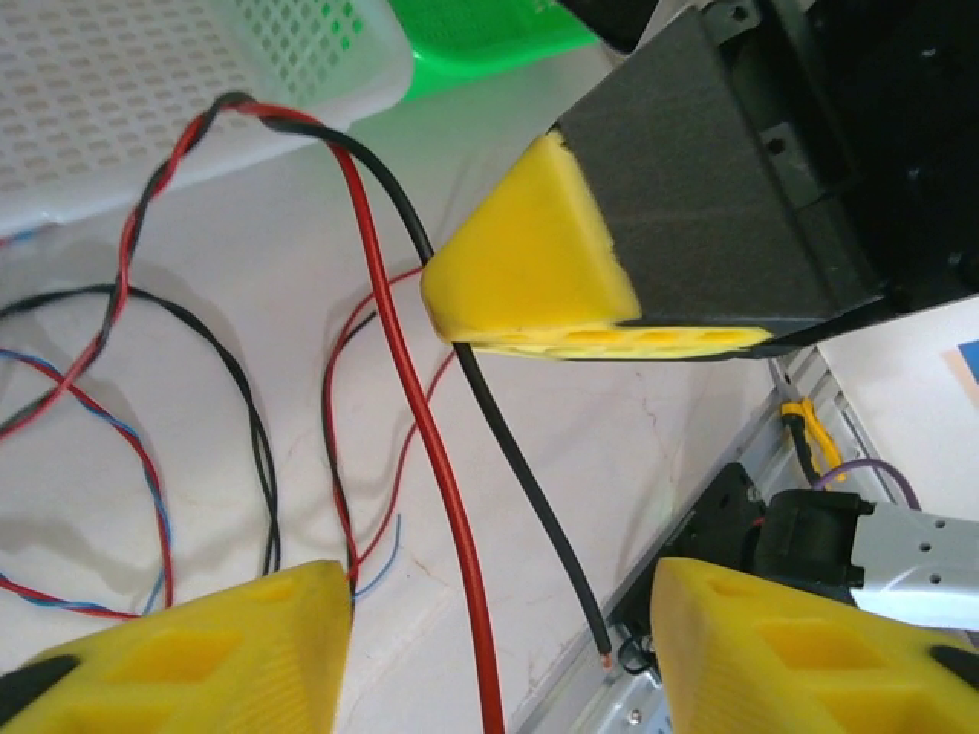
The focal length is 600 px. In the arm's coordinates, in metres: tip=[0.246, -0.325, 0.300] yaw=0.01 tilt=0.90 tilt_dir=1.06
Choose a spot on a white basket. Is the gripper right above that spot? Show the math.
White basket: at (103, 77)
Going straight down, the gripper lands at: (226, 565)
Error right in the picture ≈ -0.097 m
Error up in the picture ≈ 0.266 m
Picture right, in the arm's axes = (cos(yaw), sin(yaw)) = (cos(0.01), sin(0.01)) = (1.000, 0.010)
Picture up, in the arm's axes = (-sin(yaw), cos(yaw)) = (-0.010, 1.000)
Move = error right × picture right + error up × picture up = -0.097 × (1.000, 0.010) + 0.266 × (-0.010, 1.000) = (-0.100, 0.265) m
New position = tip + move = (0.246, -0.325) + (-0.100, 0.265) = (0.146, -0.060) m
Distance to move = √((-0.100)² + 0.265²) = 0.283 m
Lined up (within 0.02 m)? 0.283 ≥ 0.02, so no
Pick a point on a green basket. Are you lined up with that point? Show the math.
Green basket: at (450, 52)
Going straight down, the gripper lands at: (226, 565)
Error right in the picture ≈ 0.077 m
Error up in the picture ≈ 0.290 m
Picture right, in the arm's axes = (cos(yaw), sin(yaw)) = (cos(0.01), sin(0.01)) = (1.000, 0.010)
Picture up, in the arm's axes = (-sin(yaw), cos(yaw)) = (-0.010, 1.000)
Move = error right × picture right + error up × picture up = 0.077 × (1.000, 0.010) + 0.290 × (-0.010, 1.000) = (0.074, 0.291) m
New position = tip + move = (0.246, -0.325) + (0.074, 0.291) = (0.320, -0.034) m
Distance to move = √(0.074² + 0.291²) = 0.300 m
Lined up (within 0.02 m)? 0.300 ≥ 0.02, so no
